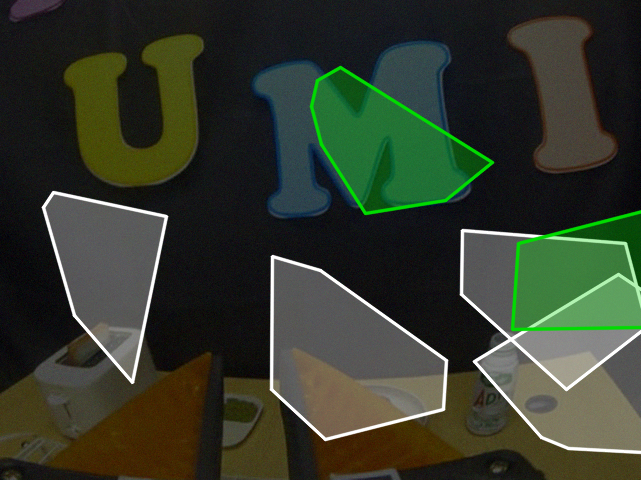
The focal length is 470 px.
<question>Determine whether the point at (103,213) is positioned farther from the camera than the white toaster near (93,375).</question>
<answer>Yes</answer>
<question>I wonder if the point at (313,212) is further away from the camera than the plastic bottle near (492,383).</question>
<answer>Yes</answer>
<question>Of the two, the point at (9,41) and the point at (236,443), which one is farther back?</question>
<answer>The point at (9,41)</answer>
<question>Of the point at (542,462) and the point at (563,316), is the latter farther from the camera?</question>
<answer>Yes</answer>
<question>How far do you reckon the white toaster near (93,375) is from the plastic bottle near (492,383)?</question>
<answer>21.9 inches</answer>
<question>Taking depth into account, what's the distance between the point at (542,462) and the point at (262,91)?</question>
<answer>32.0 inches</answer>
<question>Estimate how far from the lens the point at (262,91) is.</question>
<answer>30.4 inches</answer>
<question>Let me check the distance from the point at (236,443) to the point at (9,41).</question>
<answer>41.4 inches</answer>
